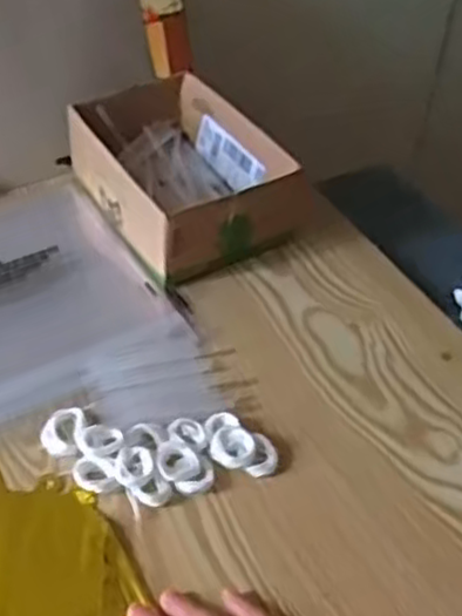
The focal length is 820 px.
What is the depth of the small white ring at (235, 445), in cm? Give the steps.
Edge pixels: (208, 448), (256, 448)
True size ≈ 3.1 cm
Apparent size = 256 - 208 = 48 px
Depth = focal length · true size / apparent size = 820 · 3.1 / 48 = 53.0 cm
